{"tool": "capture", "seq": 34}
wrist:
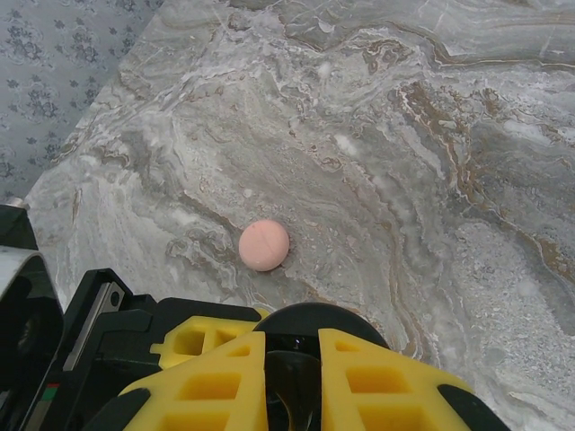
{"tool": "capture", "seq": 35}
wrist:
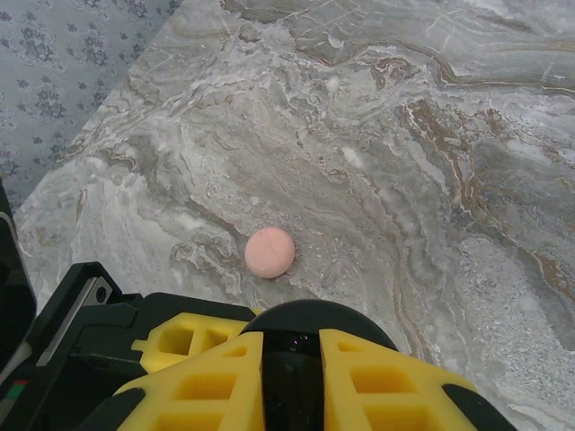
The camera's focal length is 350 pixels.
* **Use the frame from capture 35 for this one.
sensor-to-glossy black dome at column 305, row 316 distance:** 100 mm.
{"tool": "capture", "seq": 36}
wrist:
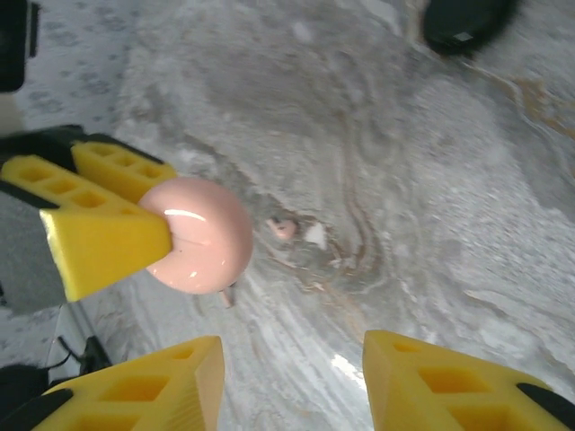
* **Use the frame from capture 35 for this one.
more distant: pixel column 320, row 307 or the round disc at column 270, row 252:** The round disc at column 270, row 252.
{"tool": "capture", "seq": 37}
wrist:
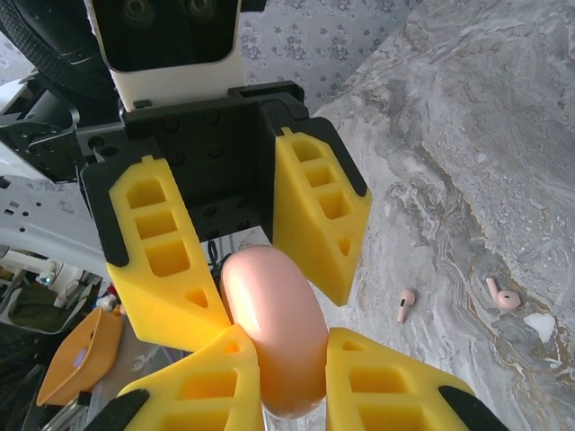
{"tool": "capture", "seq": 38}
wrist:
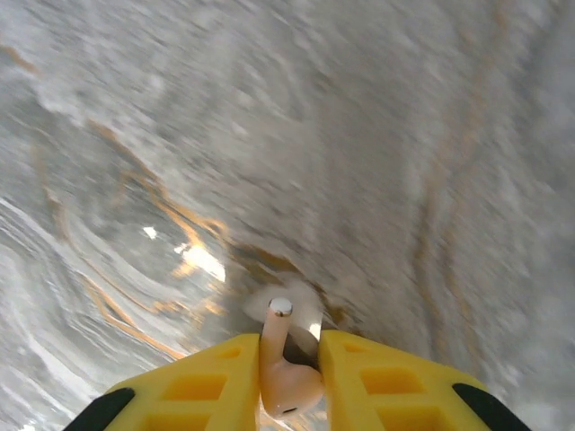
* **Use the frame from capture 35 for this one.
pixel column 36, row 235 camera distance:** 480 mm.
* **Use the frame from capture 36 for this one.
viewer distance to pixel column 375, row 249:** 227 mm.
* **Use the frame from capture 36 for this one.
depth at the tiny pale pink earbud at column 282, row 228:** 277 mm.
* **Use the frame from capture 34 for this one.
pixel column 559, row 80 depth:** 306 mm.
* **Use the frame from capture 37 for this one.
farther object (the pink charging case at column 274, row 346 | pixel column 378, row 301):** Pixel column 378, row 301.
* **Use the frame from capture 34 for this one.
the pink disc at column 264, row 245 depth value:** 324 mm.
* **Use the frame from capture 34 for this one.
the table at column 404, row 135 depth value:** 339 mm.
